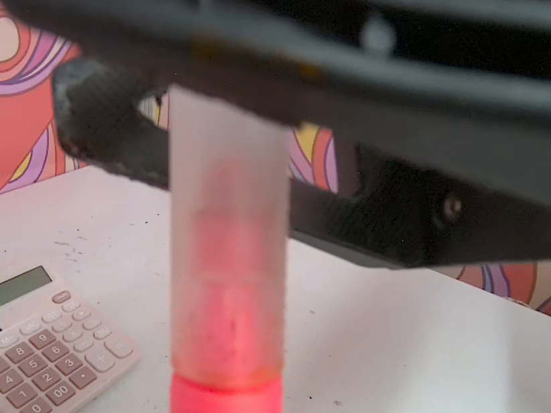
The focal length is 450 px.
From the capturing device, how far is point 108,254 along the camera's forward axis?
0.519 metres

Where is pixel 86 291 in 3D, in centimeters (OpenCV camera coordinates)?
(-20.2, 8.4, 44.9)

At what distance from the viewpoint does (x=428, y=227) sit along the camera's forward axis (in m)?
0.106

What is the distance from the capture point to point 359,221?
0.102 m

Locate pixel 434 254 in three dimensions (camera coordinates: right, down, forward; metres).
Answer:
(0.034, 0.011, 0.104)

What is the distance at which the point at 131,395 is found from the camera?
0.342 m

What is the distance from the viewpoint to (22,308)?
365mm

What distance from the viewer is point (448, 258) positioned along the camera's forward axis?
0.330 ft

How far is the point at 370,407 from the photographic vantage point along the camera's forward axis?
39.2cm

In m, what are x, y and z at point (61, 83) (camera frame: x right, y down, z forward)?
(-0.038, -0.020, 0.078)

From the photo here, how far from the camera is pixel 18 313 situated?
1.181 feet

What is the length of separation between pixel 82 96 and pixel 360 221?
6.1 centimetres

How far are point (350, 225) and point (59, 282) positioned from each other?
0.382 metres

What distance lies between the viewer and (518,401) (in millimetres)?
443

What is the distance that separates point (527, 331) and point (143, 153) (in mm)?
590
